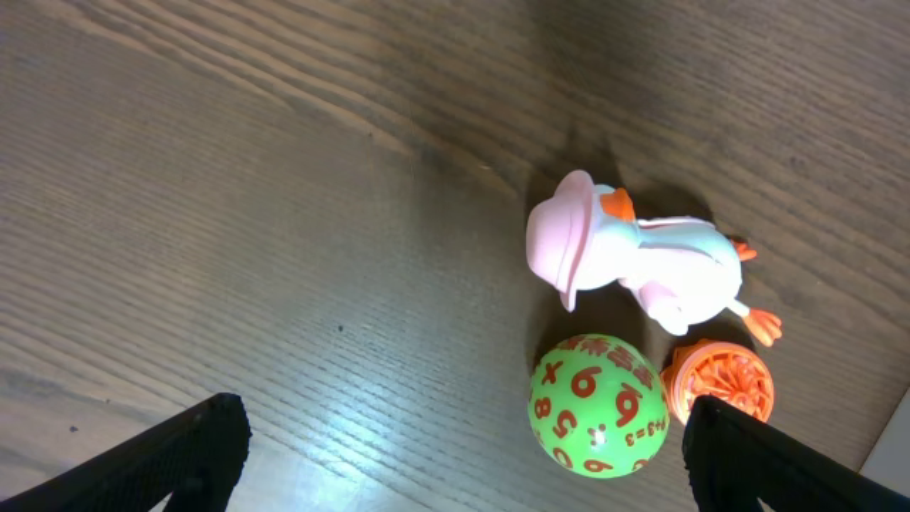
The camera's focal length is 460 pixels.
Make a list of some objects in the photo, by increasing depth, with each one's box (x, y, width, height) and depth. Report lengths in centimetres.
- green ball with numbers: [528, 334, 142, 144]; 19.7 cm
- white duck toy: [526, 171, 256, 175]; 21.7 cm
- orange plastic toy: [661, 340, 114, 84]; 23.8 cm

